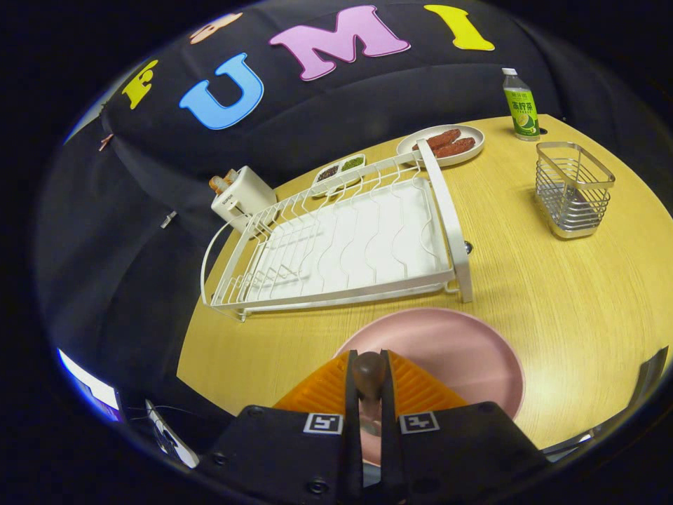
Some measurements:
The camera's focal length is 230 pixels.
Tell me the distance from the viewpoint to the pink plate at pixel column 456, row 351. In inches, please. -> 7.0 in
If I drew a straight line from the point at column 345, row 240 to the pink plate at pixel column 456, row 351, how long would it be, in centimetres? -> 25.6 cm
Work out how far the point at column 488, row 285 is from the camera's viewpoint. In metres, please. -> 0.212 m
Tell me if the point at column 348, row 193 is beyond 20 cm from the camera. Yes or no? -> Yes
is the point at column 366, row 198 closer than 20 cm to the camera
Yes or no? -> No
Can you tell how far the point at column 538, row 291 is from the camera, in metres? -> 0.170 m
